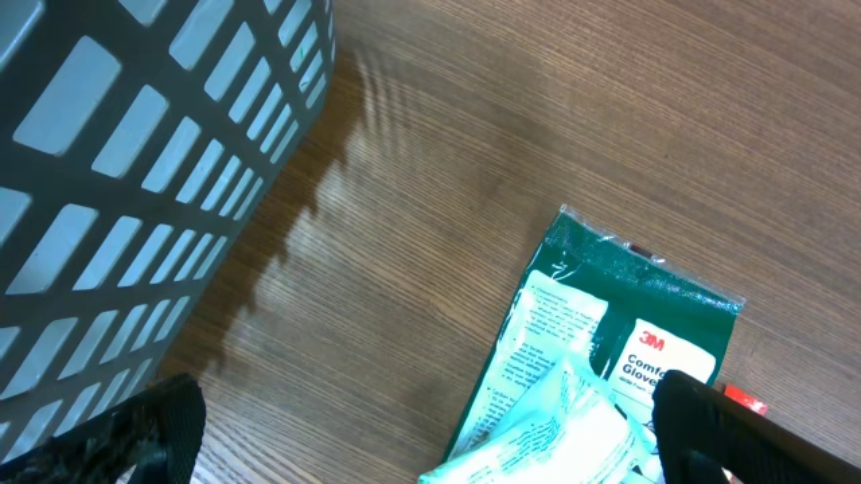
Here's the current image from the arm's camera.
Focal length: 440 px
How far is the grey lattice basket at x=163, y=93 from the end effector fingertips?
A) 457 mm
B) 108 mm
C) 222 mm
B)
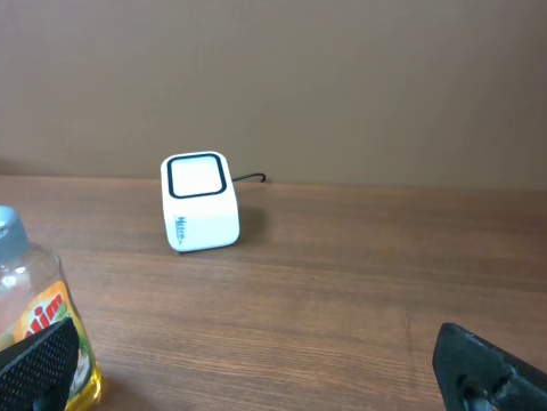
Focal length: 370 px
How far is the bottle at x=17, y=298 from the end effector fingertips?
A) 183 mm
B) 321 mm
A)
